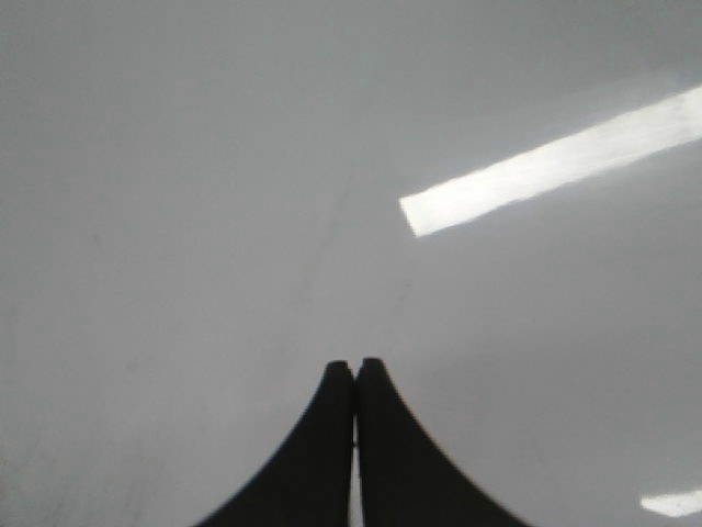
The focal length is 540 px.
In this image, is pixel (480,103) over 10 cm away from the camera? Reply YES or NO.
YES

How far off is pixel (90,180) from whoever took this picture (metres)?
Depth: 0.32 m.

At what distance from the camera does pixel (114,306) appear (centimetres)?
That's 28 cm.

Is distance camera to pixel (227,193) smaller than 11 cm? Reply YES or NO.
NO

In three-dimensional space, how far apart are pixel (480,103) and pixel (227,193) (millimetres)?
It's about 131 mm.

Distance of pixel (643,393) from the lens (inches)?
7 in from the camera.

